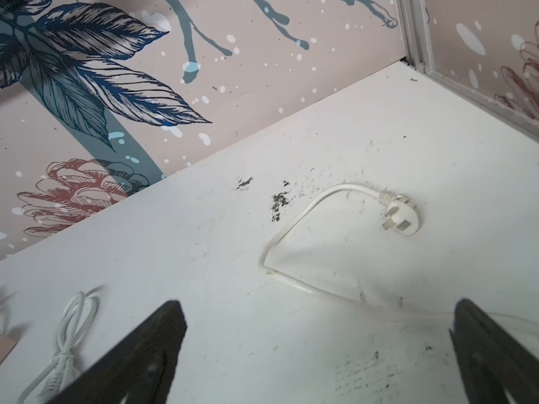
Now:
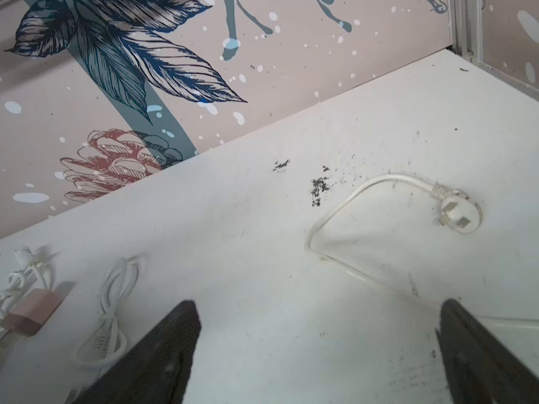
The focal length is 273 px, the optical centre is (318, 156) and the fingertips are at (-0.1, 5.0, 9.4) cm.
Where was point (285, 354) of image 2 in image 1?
[240, 371]
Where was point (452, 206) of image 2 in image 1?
[394, 211]
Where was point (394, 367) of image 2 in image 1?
[340, 372]
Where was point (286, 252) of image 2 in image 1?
[245, 270]
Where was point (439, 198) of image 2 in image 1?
[385, 204]
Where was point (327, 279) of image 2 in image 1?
[280, 293]
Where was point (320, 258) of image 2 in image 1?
[268, 274]
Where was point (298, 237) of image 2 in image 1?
[256, 254]
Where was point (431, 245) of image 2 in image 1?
[378, 249]
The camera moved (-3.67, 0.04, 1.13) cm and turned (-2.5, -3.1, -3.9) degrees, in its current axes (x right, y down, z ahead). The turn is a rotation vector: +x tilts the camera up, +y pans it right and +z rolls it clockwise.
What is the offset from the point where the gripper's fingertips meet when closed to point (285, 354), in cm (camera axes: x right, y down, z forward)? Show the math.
Same point in image 1: (240, 371)
Lens distortion: small
Without the rotation = (240, 371) rotated by (2.5, 3.1, 3.9) degrees = (245, 344)
Shift in x = 245 - 285 = -40 px
Pixels from centre = 245 - 318 = -73 px
Depth = (focal length * move right - pixels from centre * move ahead) / shift = (273 * (-3.67) - (-73) * 1.13) / (-40) = (-1001.91 - (-82.49)) / (-40) = -919.42 / (-40) = 23.0 cm
Right of the camera: about -2.8 cm
Down from the camera: about 15.6 cm
Offset = (right, down, depth) - fingertips = (-2.8, 15.6, 23.0) - (-0.1, 5.0, 9.4) = (-2.7, 10.6, 13.6) cm
Is that point where the fingertips would close? no
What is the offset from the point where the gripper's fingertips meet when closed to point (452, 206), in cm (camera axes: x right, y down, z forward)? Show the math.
Same point in image 1: (394, 211)
Lens distortion: small
Without the rotation = (394, 211) rotated by (2.5, 3.1, 3.9) degrees = (406, 205)
Shift in x = 406 - 452 = -46 px
Pixels from centre = 406 - 318 = 88 px
Depth = (focal length * move right - pixels from centre * move ahead) / shift = (273 * (-3.67) - 88 * 1.13) / (-46) = (-1001.91 - 99.44) / (-46) = -1101.35 / (-46) = 23.9 cm
Right of the camera: about 11.8 cm
Down from the camera: about 4.1 cm
Offset = (right, down, depth) - fingertips = (11.8, 4.1, 23.9) - (-0.1, 5.0, 9.4) = (11.9, -0.9, 14.5) cm
Is that point where the fingertips would close? no
